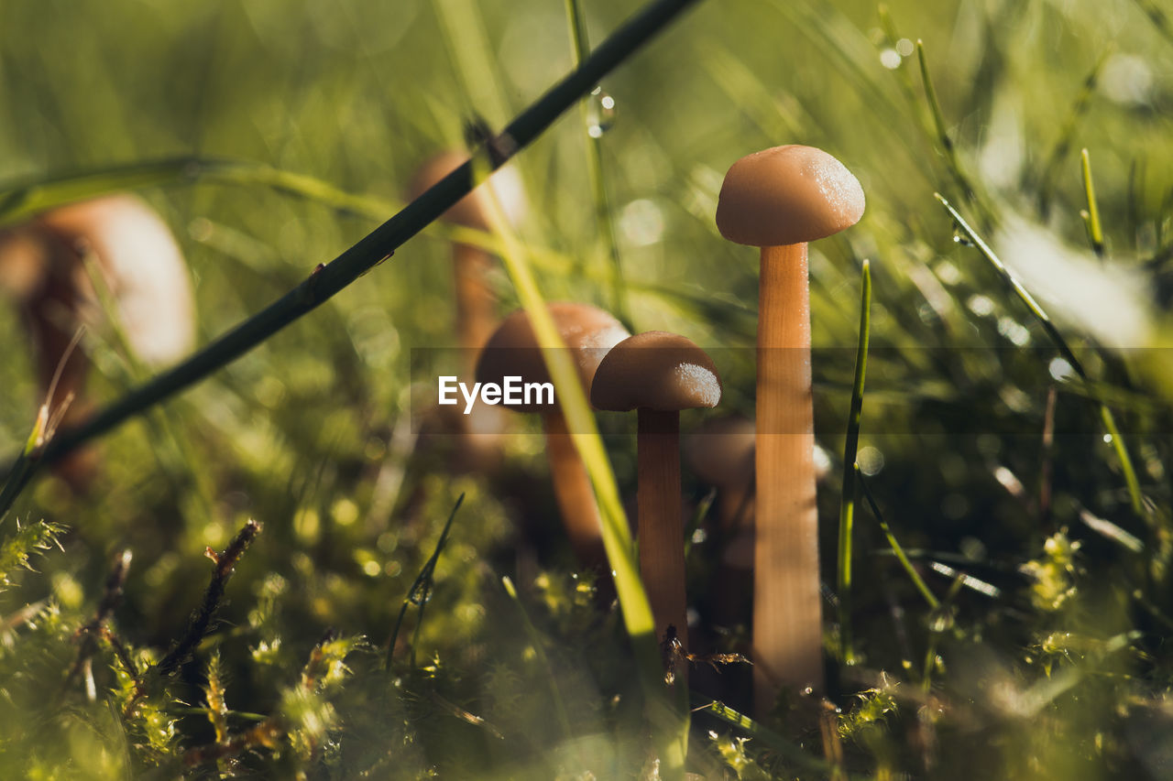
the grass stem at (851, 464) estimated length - 4.2 cm
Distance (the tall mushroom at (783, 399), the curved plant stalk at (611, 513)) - 2.7 cm
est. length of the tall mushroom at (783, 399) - 6.2 cm
